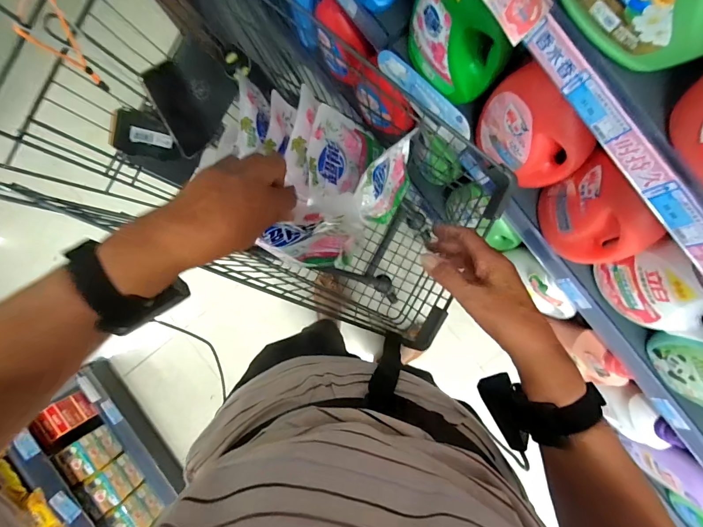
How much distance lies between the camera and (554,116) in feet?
1.734

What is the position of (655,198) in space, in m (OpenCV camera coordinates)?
(0.352, -0.076, 0.407)

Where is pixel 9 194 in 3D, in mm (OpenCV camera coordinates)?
(-479, -96, 491)

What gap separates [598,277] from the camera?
2.329 feet

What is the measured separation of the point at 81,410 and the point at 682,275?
5.003ft

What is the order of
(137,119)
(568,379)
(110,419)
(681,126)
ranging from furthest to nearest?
1. (110,419)
2. (137,119)
3. (681,126)
4. (568,379)

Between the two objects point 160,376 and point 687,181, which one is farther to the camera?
point 160,376

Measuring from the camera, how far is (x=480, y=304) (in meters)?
0.330

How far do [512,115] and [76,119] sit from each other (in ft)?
2.295

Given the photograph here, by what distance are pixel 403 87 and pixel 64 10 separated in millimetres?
584

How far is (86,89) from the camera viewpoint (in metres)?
0.540

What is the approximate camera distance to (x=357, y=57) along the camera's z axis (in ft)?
3.065

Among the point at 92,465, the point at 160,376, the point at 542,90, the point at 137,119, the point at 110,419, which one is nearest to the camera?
the point at 542,90

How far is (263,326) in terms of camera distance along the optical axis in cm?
131.7

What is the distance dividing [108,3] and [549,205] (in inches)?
31.97

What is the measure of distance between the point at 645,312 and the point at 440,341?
0.591 m

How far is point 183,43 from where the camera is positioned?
2.069ft

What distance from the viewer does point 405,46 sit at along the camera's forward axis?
725mm

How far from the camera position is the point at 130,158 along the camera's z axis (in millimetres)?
645

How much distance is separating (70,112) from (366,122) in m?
0.737

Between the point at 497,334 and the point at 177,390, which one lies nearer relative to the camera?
the point at 497,334

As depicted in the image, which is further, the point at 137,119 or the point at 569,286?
the point at 569,286

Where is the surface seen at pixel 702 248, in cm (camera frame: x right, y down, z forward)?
(40.5, -1.7, 40.3)
